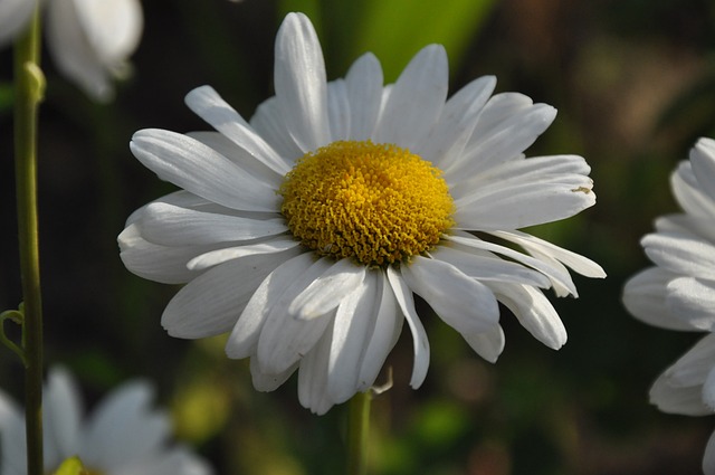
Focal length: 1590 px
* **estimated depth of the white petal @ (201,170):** 0.226 m
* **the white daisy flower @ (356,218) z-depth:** 0.227 m
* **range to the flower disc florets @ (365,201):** 0.229 m
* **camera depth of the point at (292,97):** 0.242 m
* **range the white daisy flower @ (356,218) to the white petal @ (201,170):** 0.023 m
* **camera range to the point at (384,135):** 0.247 m
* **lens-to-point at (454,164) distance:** 0.239 m
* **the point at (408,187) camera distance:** 0.230 m
